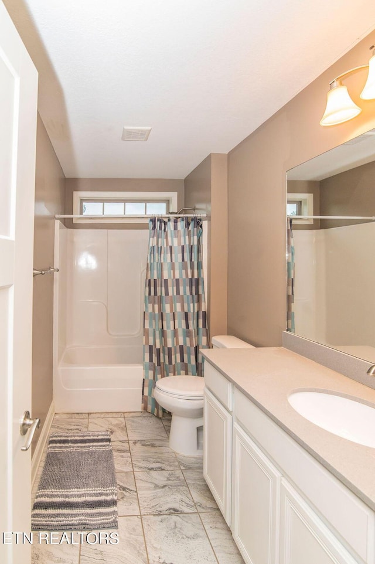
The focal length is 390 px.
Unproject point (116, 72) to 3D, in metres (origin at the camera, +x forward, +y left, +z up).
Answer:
(2.03, 0.37, 1.09)

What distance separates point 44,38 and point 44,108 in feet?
2.59

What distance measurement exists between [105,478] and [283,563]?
150cm

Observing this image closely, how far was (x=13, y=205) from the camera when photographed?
101cm

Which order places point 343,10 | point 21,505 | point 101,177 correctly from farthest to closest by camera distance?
point 101,177 > point 343,10 > point 21,505

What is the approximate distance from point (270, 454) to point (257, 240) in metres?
1.70

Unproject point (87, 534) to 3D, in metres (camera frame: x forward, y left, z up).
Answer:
(1.96, 0.50, -1.26)

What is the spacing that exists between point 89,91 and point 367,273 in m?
1.80

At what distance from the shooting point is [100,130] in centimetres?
288

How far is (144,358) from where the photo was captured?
356 cm

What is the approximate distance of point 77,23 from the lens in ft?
5.33

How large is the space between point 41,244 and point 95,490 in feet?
5.45

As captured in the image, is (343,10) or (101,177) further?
(101,177)

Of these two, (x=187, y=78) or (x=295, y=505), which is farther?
(x=187, y=78)

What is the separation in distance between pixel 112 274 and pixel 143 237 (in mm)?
552

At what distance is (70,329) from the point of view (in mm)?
4371

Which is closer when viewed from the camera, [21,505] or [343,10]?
[21,505]

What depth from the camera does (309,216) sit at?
2148 mm

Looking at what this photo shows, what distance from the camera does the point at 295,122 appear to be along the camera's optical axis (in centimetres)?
231

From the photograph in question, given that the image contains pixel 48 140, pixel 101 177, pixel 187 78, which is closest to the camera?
pixel 187 78

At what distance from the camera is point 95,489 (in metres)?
2.35

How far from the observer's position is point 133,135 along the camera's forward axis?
9.75ft

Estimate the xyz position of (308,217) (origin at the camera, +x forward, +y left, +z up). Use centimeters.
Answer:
(216, -67, 35)
